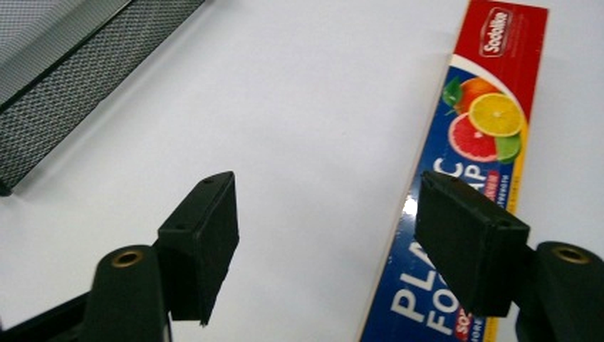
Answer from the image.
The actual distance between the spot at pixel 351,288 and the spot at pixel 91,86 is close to 11 in.
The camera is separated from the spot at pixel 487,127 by 8 in.
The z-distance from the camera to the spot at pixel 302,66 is 11 in.
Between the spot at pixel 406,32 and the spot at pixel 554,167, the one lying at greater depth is the spot at pixel 406,32.
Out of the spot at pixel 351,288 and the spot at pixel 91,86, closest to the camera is the spot at pixel 351,288.
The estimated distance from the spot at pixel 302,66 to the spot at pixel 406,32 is 4 in.
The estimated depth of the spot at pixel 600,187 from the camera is 9 in.
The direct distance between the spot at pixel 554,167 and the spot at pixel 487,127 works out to 3 in.
